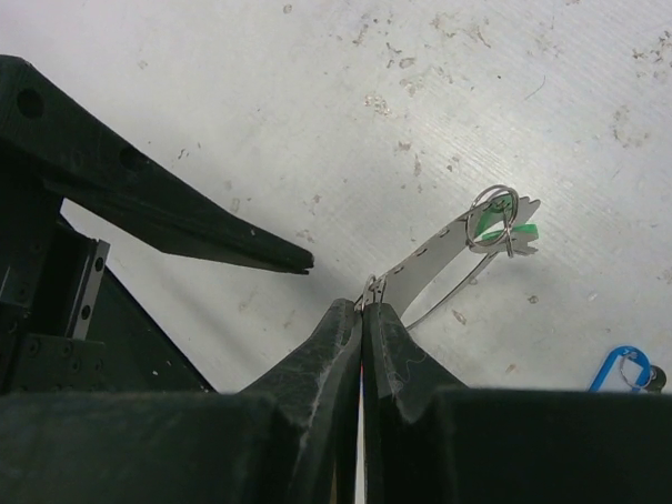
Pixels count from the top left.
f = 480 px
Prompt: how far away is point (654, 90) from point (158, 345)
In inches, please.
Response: 14.6 inches

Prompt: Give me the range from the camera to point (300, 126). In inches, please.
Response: 13.2 inches

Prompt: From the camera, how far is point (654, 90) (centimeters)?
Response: 25.8 centimeters

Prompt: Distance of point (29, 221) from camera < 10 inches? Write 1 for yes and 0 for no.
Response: 1

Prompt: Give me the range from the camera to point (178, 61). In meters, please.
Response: 0.375 meters

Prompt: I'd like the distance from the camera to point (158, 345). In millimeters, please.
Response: 371 millimeters

